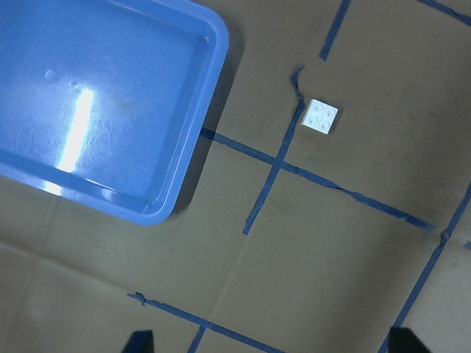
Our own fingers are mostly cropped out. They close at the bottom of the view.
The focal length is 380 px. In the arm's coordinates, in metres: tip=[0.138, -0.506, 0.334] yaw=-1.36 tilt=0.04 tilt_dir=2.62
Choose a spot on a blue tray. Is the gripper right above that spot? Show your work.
Blue tray: at (94, 89)
Where the gripper would land: (257, 211)
Gap right in the image ~ -0.200 m
Gap up in the image ~ 0.156 m
Image right, in the arm's axes = (cos(yaw), sin(yaw)) = (cos(-1.36), sin(-1.36)) = (0.209, -0.978)
Image up, in the arm's axes = (-sin(yaw), cos(yaw)) = (0.978, 0.209)
Move = gap right * image right + gap up * image up = -0.200 * (0.209, -0.978) + 0.156 * (0.978, 0.209) = (0.111, 0.228) m
Target = tip + move = (0.138, -0.506) + (0.111, 0.228) = (0.249, -0.278) m
Distance to move = sqrt(0.111**2 + 0.228**2) = 0.254 m
Lined up (within 0.02 m)? 0.254 >= 0.02, so no
